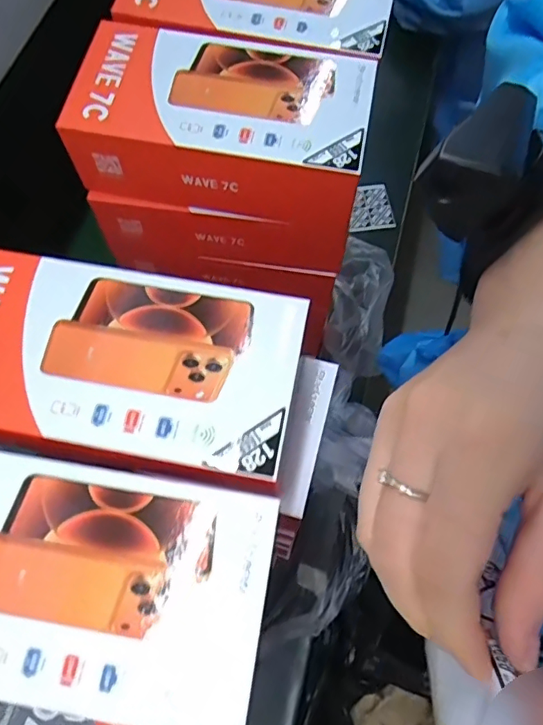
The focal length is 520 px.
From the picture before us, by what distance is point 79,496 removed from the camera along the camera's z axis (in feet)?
0.74

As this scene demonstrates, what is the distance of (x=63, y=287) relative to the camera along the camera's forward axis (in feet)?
0.87

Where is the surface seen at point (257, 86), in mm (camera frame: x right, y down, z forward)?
(-9, -170, 324)

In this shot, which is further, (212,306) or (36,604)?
(212,306)

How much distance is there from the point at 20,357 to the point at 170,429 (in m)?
0.08

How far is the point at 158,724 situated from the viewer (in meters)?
0.20

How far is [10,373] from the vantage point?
252 millimetres

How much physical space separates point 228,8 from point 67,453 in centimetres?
31.0

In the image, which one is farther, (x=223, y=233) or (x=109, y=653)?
(x=223, y=233)

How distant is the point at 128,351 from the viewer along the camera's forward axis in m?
0.25

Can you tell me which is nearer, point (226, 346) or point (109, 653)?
point (109, 653)

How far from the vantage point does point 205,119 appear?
0.31 metres

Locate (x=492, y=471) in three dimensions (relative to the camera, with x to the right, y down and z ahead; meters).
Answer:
(0.059, 0.029, 0.141)

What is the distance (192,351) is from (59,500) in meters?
0.09

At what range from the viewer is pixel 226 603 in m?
0.21

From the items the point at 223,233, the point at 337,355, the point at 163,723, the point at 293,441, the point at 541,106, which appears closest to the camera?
the point at 163,723

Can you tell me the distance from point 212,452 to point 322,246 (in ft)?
0.65

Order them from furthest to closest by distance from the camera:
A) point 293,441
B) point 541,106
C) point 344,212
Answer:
point 344,212 → point 293,441 → point 541,106

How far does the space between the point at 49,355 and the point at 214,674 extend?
0.518 ft

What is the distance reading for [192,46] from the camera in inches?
13.25

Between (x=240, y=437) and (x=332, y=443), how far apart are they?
38.5 cm

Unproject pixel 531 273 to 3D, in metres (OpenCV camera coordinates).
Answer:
(0.098, -0.034, 0.198)

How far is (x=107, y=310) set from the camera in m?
0.26
